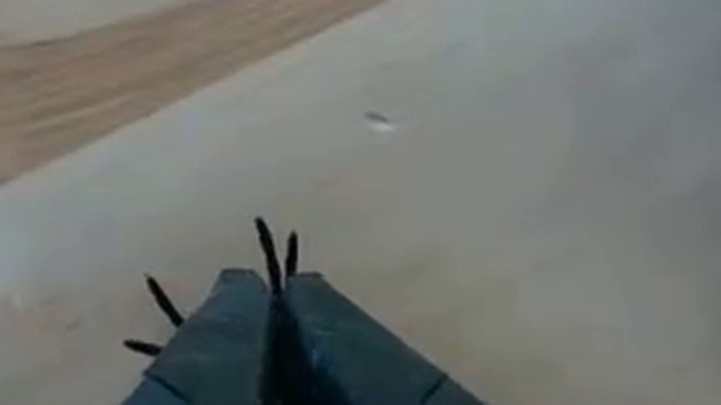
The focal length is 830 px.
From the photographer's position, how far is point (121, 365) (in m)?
0.110

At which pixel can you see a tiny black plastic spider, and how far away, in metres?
(270, 252), 0.115 metres

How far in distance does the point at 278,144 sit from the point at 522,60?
0.124 ft

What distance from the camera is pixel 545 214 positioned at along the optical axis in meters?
0.124

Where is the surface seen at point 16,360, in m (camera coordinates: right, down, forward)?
(-0.047, 0.022, 0.108)

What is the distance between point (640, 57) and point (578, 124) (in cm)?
1.4

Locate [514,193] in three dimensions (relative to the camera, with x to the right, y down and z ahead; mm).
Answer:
(21, -1, 124)

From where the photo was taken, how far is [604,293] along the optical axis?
0.124m

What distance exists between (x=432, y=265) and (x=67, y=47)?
6.0cm

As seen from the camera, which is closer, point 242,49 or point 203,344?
point 203,344

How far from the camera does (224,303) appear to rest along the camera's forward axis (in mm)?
92

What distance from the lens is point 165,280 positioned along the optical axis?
0.370 feet

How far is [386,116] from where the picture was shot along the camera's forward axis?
121mm

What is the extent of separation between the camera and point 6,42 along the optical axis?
11.2 cm

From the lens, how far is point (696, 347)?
126mm

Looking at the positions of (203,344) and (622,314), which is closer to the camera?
(203,344)
